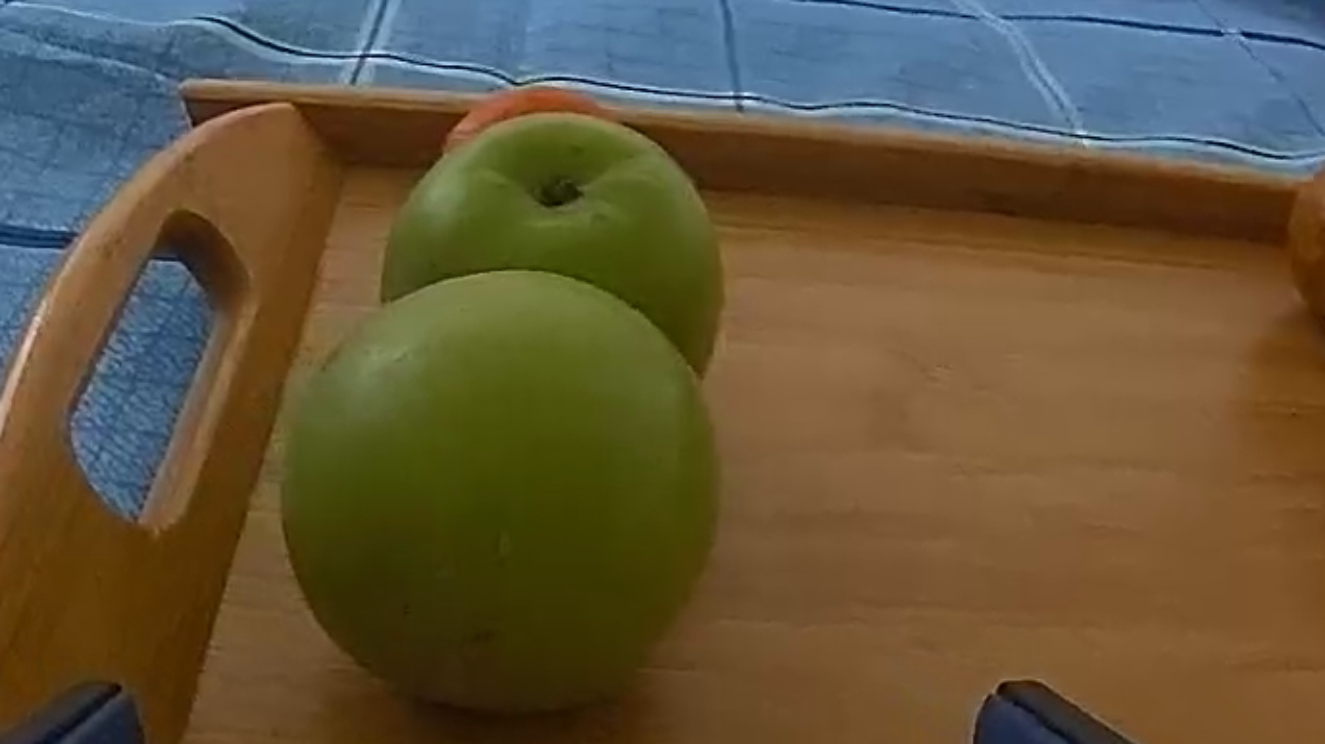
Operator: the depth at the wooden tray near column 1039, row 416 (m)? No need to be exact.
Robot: The distance from the camera to the wooden tray near column 1039, row 416 is 0.28 metres.
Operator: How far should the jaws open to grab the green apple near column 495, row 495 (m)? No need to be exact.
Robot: Side to side, the width of the green apple near column 495, row 495 is about 0.06 metres.
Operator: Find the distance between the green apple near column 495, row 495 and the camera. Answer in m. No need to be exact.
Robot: The distance between the lens and the green apple near column 495, row 495 is 0.17 metres.
